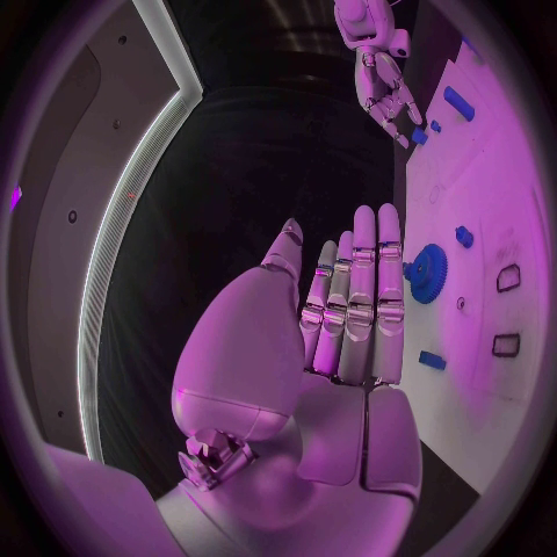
Q1. Please compute the straight-line distance between the surface at (348, 219) and the surface at (203, 250). [meters] A rough figure will do. Reply in plain English.
A1. 0.62m

Q2. Please compute the straight-line distance between the surface at (338, 211) and the surface at (210, 195). [meters] A rough figure will do. Reply in plain English.
A2. 0.58m

Q3. Please compute the straight-line distance between the surface at (201, 124) and the surface at (345, 136). [meters] A rough figure will do. Reply in plain English.
A3. 0.90m

